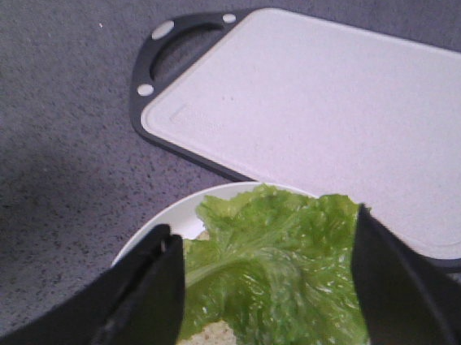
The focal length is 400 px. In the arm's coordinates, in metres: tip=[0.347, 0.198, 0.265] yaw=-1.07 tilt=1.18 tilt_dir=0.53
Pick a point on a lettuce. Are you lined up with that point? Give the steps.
Lettuce: pixel (270, 273)
Spot straight below the gripper: below the picture
Error right in the picture ≈ -0.004 m
Error up in the picture ≈ 0.043 m
Picture right, in the arm's axes = (cos(yaw), sin(yaw)) = (cos(-1.07), sin(-1.07)) = (0.480, -0.877)
Picture up, in the arm's axes = (-sin(yaw), cos(yaw)) = (0.877, 0.480)
Move = error right * picture right + error up * picture up = -0.004 * (0.480, -0.877) + 0.043 * (0.877, 0.480) = (0.036, 0.024) m
Target = tip + move = (0.347, 0.198) + (0.036, 0.024) = (0.383, 0.222) m
Length of the move = sqrt(0.036^2 + 0.024^2) = 0.043 m
Lined up (within 0.02 m)? 0.043 >= 0.02, so no
